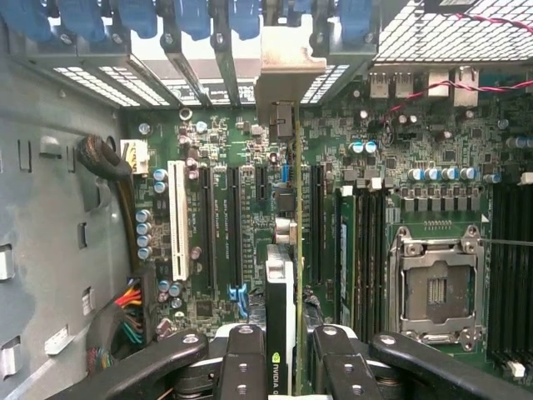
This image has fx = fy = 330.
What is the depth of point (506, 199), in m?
0.25
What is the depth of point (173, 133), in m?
0.24
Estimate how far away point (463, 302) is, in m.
0.26
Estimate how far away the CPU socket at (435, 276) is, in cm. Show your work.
Physical size ≈ 8.4 cm
Endpoints: (434, 343), (437, 239)
Apparent size = √((437 − 434)² + (343 − 239)²) = 104 px
Distance = focal length × physical size ÷ apparent size = 330 × 8.4 ÷ 104 = 26.7 cm
